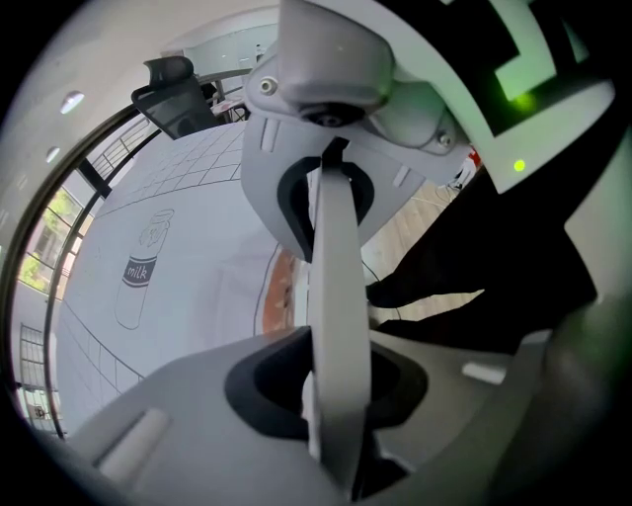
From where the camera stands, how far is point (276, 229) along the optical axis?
0.318ft

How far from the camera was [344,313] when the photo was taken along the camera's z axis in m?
0.073

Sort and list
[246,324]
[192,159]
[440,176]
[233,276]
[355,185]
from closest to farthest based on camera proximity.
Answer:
1. [440,176]
2. [355,185]
3. [246,324]
4. [233,276]
5. [192,159]

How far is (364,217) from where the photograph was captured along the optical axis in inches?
3.57

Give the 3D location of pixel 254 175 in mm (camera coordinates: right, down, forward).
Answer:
(-33, -38, 66)

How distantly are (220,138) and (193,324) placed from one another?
43.8cm

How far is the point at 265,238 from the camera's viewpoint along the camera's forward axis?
158mm

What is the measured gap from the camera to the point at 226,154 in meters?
0.249

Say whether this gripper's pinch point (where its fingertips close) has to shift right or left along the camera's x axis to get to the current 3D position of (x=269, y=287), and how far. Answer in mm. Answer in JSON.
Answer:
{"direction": "left", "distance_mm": 55}

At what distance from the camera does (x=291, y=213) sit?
86mm

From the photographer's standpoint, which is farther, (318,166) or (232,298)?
(232,298)

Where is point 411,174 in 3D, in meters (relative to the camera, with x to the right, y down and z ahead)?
(0.047, -0.040, 0.065)

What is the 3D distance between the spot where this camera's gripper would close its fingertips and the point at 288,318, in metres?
0.086

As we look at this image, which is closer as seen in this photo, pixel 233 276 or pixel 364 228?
pixel 364 228

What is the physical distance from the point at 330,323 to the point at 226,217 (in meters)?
0.179

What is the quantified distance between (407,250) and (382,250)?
0.687 feet

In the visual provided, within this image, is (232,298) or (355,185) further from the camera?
(232,298)

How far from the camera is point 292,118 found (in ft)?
0.146

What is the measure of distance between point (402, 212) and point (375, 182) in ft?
4.549

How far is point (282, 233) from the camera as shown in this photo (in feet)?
0.329

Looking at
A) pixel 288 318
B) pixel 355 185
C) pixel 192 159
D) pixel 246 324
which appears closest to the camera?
pixel 355 185

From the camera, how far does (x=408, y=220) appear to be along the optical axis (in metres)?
1.176

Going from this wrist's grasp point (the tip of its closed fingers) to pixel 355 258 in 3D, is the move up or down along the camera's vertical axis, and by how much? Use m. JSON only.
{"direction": "up", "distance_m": 0.049}

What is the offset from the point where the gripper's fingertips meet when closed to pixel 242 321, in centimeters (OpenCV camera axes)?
(-7.7, 0.9, 0.7)

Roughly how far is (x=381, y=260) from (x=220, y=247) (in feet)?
3.355

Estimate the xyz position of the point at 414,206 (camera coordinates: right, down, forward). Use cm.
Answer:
(91.8, -44.2, 126.8)

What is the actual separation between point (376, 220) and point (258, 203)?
0.241 feet
